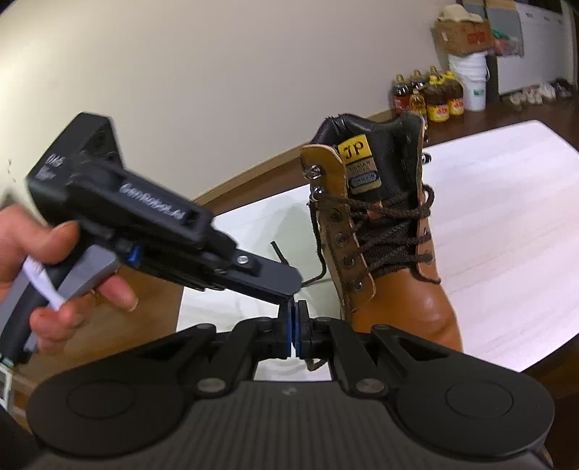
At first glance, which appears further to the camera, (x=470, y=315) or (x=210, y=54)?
(x=210, y=54)

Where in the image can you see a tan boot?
[391, 231]

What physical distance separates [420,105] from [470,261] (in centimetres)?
162.0

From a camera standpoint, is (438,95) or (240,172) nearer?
(438,95)

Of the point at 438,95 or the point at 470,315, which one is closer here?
the point at 470,315

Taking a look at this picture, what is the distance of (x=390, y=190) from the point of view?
170 millimetres

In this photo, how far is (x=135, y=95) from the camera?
123.6cm

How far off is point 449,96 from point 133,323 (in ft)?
8.111

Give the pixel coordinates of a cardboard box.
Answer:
(461,34)

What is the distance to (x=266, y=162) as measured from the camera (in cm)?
177.3

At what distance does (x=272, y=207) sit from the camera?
42.9 centimetres

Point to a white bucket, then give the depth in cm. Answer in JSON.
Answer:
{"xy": [470, 81], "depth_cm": 131.8}

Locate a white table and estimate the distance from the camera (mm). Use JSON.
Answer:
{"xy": [507, 224], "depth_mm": 259}

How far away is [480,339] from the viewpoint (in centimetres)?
20.4

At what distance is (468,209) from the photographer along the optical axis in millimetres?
299

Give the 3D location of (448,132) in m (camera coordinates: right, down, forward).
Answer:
(0.988, -0.734, 1.400)

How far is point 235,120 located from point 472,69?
1688 mm

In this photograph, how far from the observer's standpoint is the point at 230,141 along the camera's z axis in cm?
162.0

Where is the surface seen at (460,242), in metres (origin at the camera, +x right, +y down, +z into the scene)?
(0.198, -0.005, 0.278)

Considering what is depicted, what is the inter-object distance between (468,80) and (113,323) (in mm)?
2974

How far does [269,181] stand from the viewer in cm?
170.8
